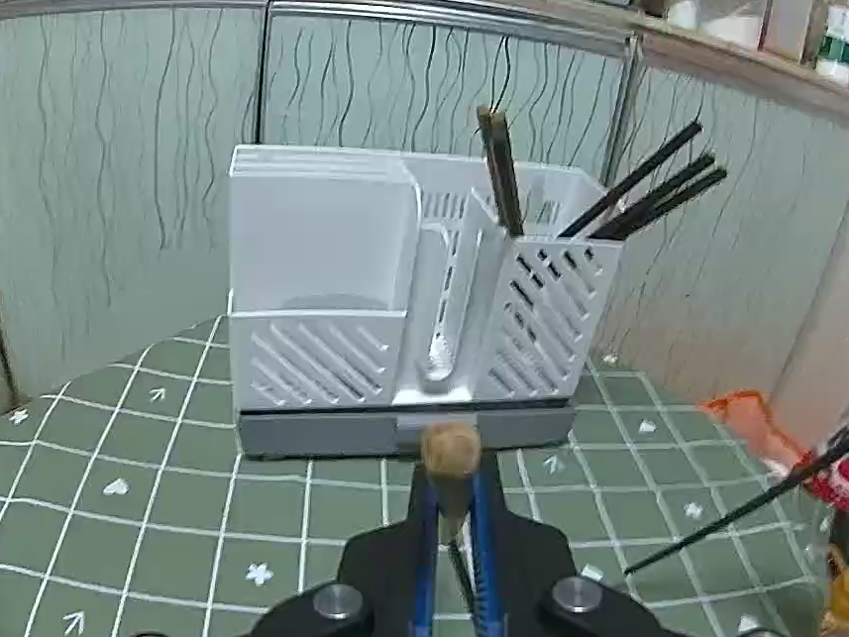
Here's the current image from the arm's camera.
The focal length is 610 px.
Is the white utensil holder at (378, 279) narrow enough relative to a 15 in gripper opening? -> yes
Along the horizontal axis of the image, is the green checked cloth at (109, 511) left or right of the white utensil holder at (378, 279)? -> left
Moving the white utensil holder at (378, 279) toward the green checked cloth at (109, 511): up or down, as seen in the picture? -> down
